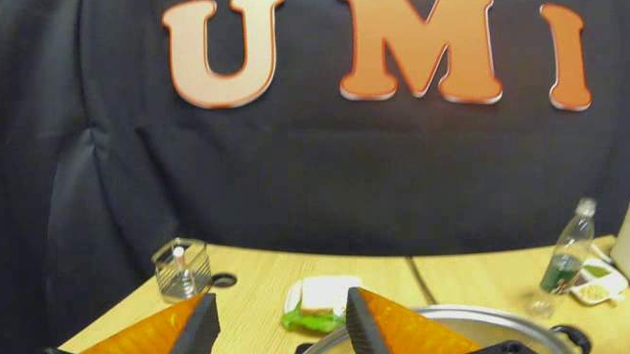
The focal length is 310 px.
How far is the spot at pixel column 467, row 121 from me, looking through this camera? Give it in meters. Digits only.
0.628
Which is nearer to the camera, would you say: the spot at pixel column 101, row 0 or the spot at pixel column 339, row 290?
spot at pixel column 339, row 290
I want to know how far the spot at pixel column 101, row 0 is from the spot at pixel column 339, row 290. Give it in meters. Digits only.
1.082
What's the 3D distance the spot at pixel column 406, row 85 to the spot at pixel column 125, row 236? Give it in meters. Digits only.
0.895
